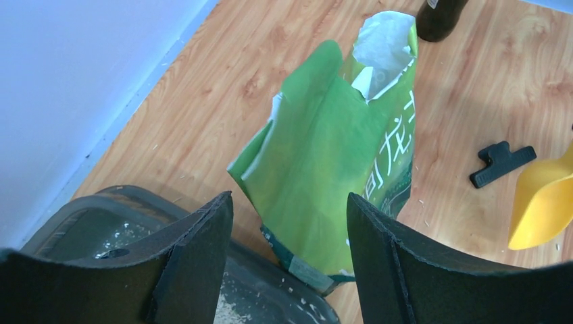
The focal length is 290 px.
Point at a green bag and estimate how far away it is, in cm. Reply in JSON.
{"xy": [331, 148], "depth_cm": 18.5}
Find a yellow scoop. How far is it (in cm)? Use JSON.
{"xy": [542, 216], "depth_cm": 29.6}
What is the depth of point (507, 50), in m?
0.477
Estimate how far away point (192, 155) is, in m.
0.442
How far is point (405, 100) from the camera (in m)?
0.237
